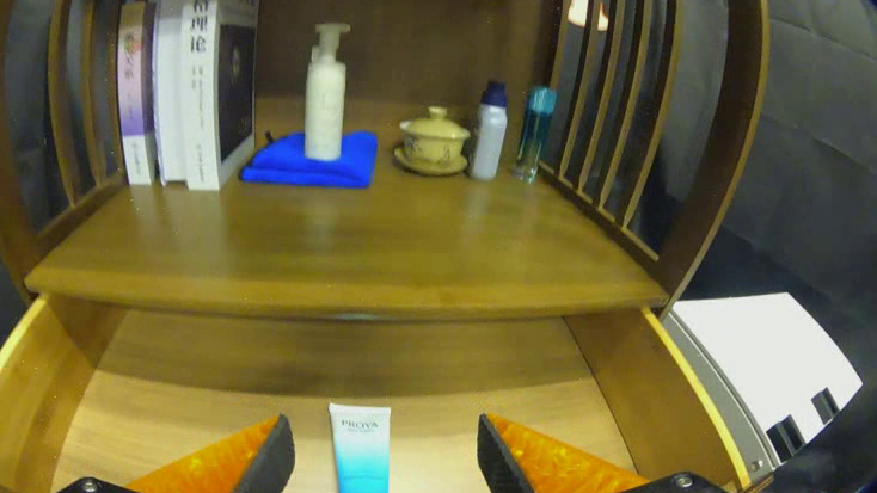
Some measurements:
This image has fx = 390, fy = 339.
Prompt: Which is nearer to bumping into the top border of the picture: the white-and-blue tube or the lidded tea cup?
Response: The lidded tea cup

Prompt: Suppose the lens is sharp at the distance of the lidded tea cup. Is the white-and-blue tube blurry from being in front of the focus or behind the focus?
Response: In front of the focus

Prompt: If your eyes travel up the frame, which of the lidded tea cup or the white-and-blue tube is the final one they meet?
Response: The lidded tea cup

